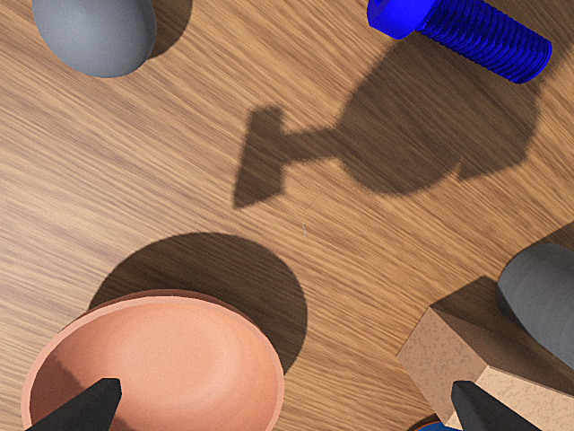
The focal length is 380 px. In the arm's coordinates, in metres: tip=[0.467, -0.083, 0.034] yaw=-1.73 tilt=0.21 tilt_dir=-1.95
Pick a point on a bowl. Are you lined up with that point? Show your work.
Bowl: at (163, 365)
Where the gripper would land: (251, 256)
Offset right in the image ≈ -0.045 m
Offset up in the image ≈ -0.054 m
Image right, in the arm's axes = (cos(yaw), sin(yaw)) = (cos(-1.73), sin(-1.73)) = (-0.159, -0.987)
Image up, in the arm's axes = (-sin(yaw), cos(yaw)) = (0.987, -0.159)
Move = offset right · image right + offset up · image up = -0.045 · (-0.159, -0.987) + (-0.054) · (0.987, -0.159) = (-0.046, 0.053) m
New position = tip + move = (0.467, -0.083) + (-0.046, 0.053) = (0.421, -0.030) m
Length of the move = √((-0.046)² + 0.053²) = 0.070 m
Lined up (within 0.02 m)? 0.070 ≥ 0.02, so no
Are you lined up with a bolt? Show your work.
Bolt: at (467, 33)
Where the gripper would land: (251, 256)
Offset right in the image ≈ 0.083 m
Offset up in the image ≈ 0.097 m
Image right, in the arm's axes = (cos(yaw), sin(yaw)) = (cos(-1.73), sin(-1.73)) = (-0.159, -0.987)
Image up, in the arm's axes = (-sin(yaw), cos(yaw)) = (0.987, -0.159)
Move = offset right · image right + offset up · image up = 0.083 · (-0.159, -0.987) + 0.097 · (0.987, -0.159) = (0.083, -0.097) m
New position = tip + move = (0.467, -0.083) + (0.083, -0.097) = (0.550, -0.180) m
Length of the move = √(0.083² + (-0.097)²) = 0.128 m
Lined up (within 0.02 m)? 0.128 ≥ 0.02, so no
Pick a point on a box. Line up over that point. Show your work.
Box: at (489, 366)
Where the gripper would land: (251, 256)
Offset right in the image ≈ 0.101 m
Offset up in the image ≈ -0.041 m
Image right, in the arm's axes = (cos(yaw), sin(yaw)) = (cos(-1.73), sin(-1.73)) = (-0.159, -0.987)
Image up, in the arm's axes = (-sin(yaw), cos(yaw)) = (0.987, -0.159)
Move = offset right · image right + offset up · image up = 0.101 · (-0.159, -0.987) + (-0.041) · (0.987, -0.159) = (-0.057, -0.093) m
New position = tip + move = (0.467, -0.083) + (-0.057, -0.093) = (0.410, -0.176) m
Length of the move = √((-0.057)² + (-0.093)²) = 0.109 m
Lined up before the move (within 0.02 m)? 0.109 ≥ 0.02, so no
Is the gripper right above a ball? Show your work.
Ball: at (98, 33)
Where the gripper would land: (251, 256)
Offset right in the image ≈ -0.046 m
Offset up in the image ≈ 0.093 m
Image right, in the arm's axes = (cos(yaw), sin(yaw)) = (cos(-1.73), sin(-1.73)) = (-0.159, -0.987)
Image up, in the arm's axes = (-sin(yaw), cos(yaw)) = (0.987, -0.159)
Move = offset right · image right + offset up · image up = -0.046 · (-0.159, -0.987) + 0.093 · (0.987, -0.159) = (0.099, 0.031) m
New position = tip + move = (0.467, -0.083) + (0.099, 0.031) = (0.566, -0.052) m
Length of the move = √(0.099² + 0.031²) = 0.104 m
Lined up (within 0.02 m)? 0.104 ≥ 0.02, so no
